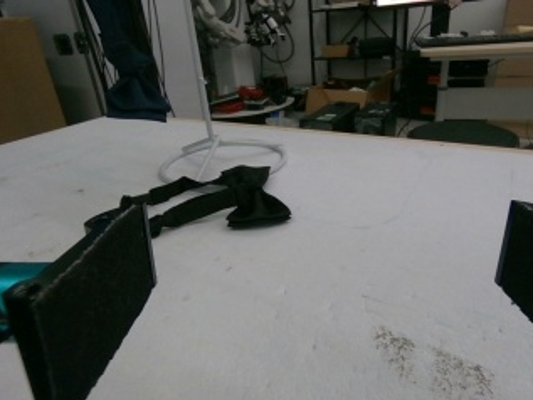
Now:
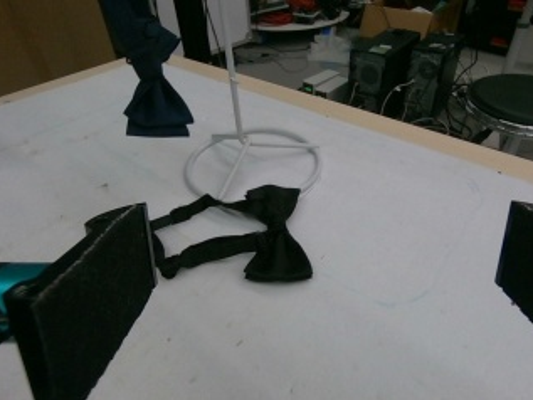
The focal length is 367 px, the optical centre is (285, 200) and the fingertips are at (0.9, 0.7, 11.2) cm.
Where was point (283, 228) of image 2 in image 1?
[259, 187]
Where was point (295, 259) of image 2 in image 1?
[273, 208]
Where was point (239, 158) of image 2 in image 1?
[209, 157]
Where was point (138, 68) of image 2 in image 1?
[118, 64]
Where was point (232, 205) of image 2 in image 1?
[208, 183]
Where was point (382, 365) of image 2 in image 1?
[367, 263]
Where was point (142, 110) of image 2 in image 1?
[120, 98]
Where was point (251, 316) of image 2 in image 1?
[237, 251]
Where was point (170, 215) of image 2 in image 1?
[149, 194]
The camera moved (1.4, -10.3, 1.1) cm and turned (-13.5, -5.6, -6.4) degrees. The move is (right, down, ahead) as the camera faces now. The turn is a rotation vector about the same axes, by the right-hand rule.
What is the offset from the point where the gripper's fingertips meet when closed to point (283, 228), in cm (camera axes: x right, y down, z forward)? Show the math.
Same point in image 1: (259, 187)
Lens distortion: small
Without the rotation = (259, 187) rotated by (13.5, 5.6, 6.4) degrees = (301, 97)
Shift in y = 97 - 228 = -131 px
Pixels from centre = 97 - 200 = -103 px
Depth = (focal length * move down - pixels from centre * move ahead) / shift = (367 * (-10.3) - (-103) * 1.1) / (-131) = (-3780.1 - (-113.3)) / (-131) = -3666.8 / (-131) = 28.0 cm
Right of the camera = (x - centre x) * depth / focal length = (283 - 285) * 28.0 / 367 = -0.2 cm
Down from the camera = (y - centre y) * depth / focal length = (228 - 200) * 28.0 / 367 = 2.1 cm
Offset = (right, down, depth) - fingertips = (-0.2, 2.1, 28.0) - (0.9, 0.7, 11.2) = (-1.1, 1.4, 16.8) cm
If I closed now, would that point be between the fingertips? no
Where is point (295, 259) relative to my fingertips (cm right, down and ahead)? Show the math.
Same point in image 1: (273, 208)
Lens distortion: small
Without the rotation = (273, 208) rotated by (13.5, 5.6, 6.4) degrees = (313, 121)
Shift in y = 121 - 259 = -138 px
Pixels from centre = 121 - 200 = -79 px
Depth = (focal length * move down - pixels from centre * move ahead) / shift = (367 * (-10.3) - (-79) * 1.1) / (-138) = (-3780.1 - (-86.9)) / (-138) = -3693.2 / (-138) = 26.8 cm
Right of the camera = (x - centre x) * depth / focal length = (295 - 285) * 26.8 / 367 = 0.7 cm
Down from the camera = (y - centre y) * depth / focal length = (259 - 200) * 26.8 / 367 = 4.3 cm
Offset = (right, down, depth) - fingertips = (0.7, 4.3, 26.8) - (0.9, 0.7, 11.2) = (-0.2, 3.6, 15.6) cm
If I closed now, would that point be between the fingertips? no
